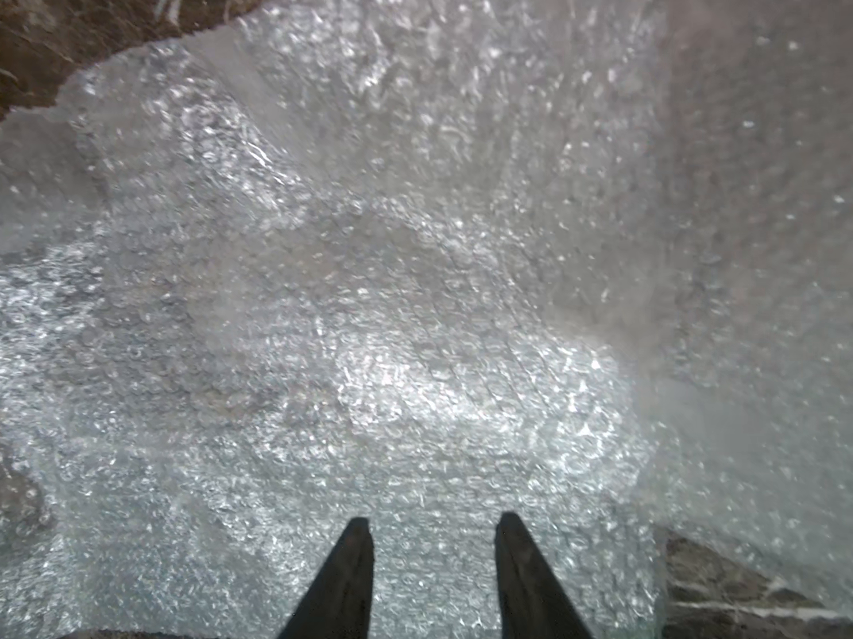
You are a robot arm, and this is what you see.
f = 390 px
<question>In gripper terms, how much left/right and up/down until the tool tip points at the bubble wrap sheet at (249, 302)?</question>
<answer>left by 9.6 centimeters / up by 0.5 centimeters</answer>
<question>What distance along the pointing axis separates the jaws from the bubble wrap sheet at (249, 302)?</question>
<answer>approximately 11.7 centimeters</answer>
